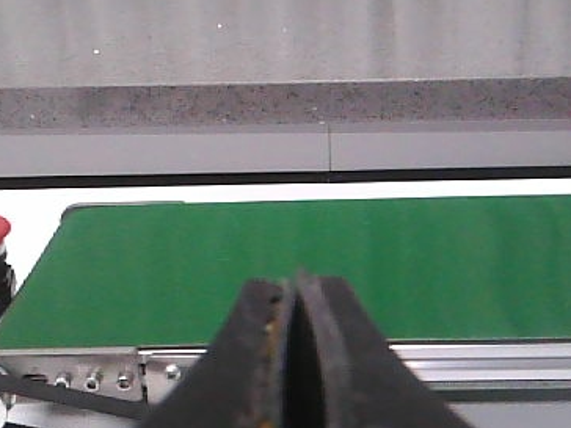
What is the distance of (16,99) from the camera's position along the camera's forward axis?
66.0 cm

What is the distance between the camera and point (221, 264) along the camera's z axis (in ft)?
1.413

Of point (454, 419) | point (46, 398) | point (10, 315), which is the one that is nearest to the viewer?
point (454, 419)

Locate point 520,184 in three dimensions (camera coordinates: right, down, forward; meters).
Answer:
(0.203, -0.026, 0.666)

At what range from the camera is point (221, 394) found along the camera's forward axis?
0.084 meters

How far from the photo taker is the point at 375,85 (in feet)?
2.093

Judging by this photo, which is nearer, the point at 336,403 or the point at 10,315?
the point at 336,403

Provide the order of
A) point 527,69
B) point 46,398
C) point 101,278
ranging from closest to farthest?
point 46,398 → point 101,278 → point 527,69

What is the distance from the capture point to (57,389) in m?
0.354

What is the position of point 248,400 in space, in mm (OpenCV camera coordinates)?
(-4, 19, 83)

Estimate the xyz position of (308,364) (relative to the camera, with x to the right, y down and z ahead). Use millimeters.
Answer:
(3, 21, 109)

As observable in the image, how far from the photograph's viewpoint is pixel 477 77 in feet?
2.078

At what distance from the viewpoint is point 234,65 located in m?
0.689

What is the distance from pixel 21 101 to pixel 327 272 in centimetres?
37.1

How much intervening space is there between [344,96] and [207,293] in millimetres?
291

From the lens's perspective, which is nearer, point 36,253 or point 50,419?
point 50,419

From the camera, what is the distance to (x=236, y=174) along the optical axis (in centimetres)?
69.3

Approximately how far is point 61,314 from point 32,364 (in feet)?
0.121

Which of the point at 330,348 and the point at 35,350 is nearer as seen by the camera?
the point at 330,348

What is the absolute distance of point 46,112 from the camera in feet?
2.183

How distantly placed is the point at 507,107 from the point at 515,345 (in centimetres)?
33.0

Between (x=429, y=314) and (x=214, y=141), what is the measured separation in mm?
344

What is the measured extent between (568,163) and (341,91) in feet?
0.702
